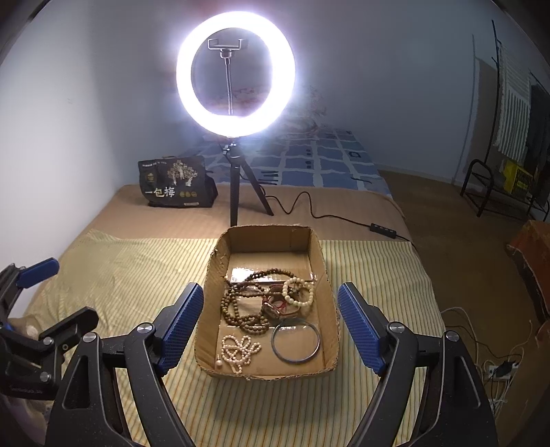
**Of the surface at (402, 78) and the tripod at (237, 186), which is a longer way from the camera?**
surface at (402, 78)

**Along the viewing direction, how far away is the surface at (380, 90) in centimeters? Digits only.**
116.5

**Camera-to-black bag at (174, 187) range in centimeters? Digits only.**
54.3

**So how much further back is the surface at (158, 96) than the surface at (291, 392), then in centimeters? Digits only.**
54.4

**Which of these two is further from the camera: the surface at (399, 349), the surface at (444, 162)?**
surface at (444, 162)

